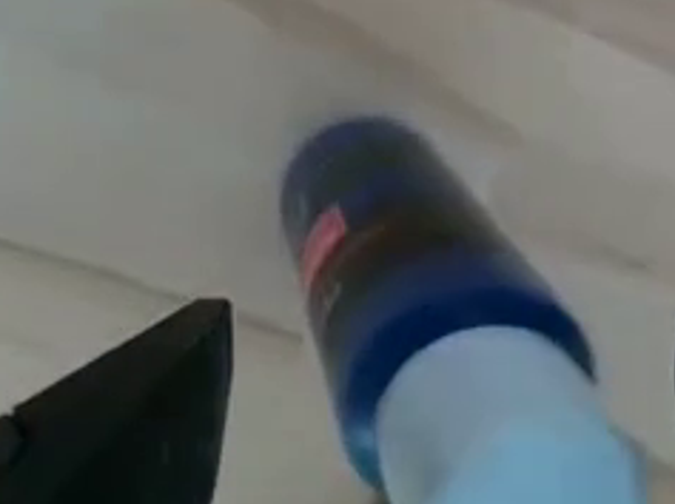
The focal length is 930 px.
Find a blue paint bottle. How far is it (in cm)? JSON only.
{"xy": [445, 365], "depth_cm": 10.4}
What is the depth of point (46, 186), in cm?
17.4
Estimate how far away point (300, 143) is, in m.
0.18
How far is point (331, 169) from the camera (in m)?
0.16
